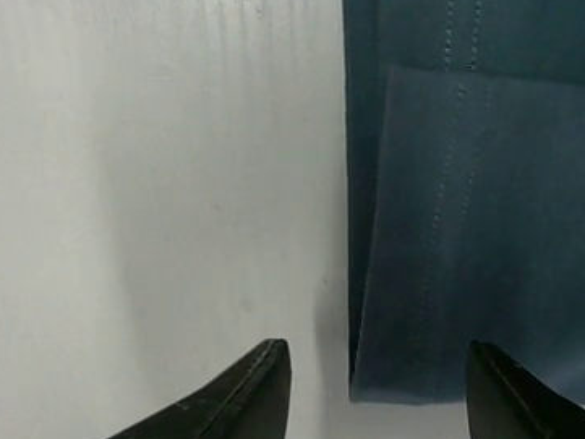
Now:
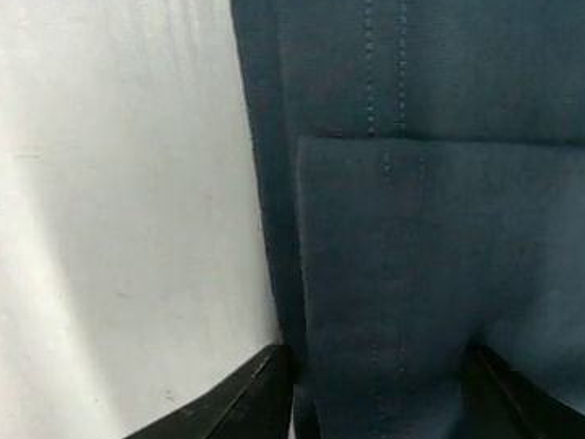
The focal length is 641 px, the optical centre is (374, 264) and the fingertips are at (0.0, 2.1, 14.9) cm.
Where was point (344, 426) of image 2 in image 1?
[382, 340]
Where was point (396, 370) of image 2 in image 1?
[444, 288]
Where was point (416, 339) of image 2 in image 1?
[466, 260]
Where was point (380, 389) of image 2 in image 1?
[419, 318]
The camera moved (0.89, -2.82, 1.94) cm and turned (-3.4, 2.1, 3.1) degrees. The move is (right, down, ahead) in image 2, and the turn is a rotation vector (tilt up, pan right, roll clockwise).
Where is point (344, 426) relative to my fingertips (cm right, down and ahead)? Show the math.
Match in image 1: (382, 340)
Lens distortion: small
Without the rotation = (382, 340) rotated by (3.4, -2.1, -3.1) degrees = (362, 302)
Parallax in y = 302 - 426 = -124 px
Pixels from centre = 302 - 264 = 38 px
Depth = (focal length × move down - pixels from centre × move ahead) / parallax = (641 × (-2.82) - 38 × 1.94) / (-124) = (-1807.62 - 73.72) / (-124) = -1881.34 / (-124) = 15.2 cm
Right of the camera = (x - centre x) × depth / focal length = (344 - 374) × 15.2 / 641 = -0.7 cm
Down from the camera = (y - centre y) × depth / focal length = (426 - 264) × 15.2 / 641 = 3.8 cm
From the fingertips = (right, down, depth) - fingertips = (-0.7, 3.8, 15.2) - (0.0, 2.1, 14.9) = (-0.7, 1.7, 0.3) cm
If I closed now, would that point be between the fingertips? maybe
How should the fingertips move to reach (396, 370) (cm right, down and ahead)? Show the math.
Match in image 1: (444, 288)
Lens distortion: small
Without the rotation = (444, 288) rotated by (3.4, -2.1, -3.1) degrees = (420, 247)
Parallax in y = 247 - 370 = -123 px
Pixels from centre = 247 - 264 = -17 px
Depth = (focal length × move down - pixels from centre × move ahead) / parallax = (641 × (-2.82) - (-17) × 1.94) / (-123) = (-1807.62 - (-32.98)) / (-123) = -1774.64 / (-123) = 14.4 cm
Right of the camera = (x - centre x) × depth / focal length = (396 - 374) × 14.4 / 641 = 0.5 cm
Down from the camera = (y - centre y) × depth / focal length = (370 - 264) × 14.4 / 641 = 2.4 cm
From the fingertips = (right, down, depth) - fingertips = (0.5, 2.4, 14.4) - (0.0, 2.1, 14.9) = (0.5, 0.3, -0.5) cm
If I closed now, would that point be between the fingertips? yes
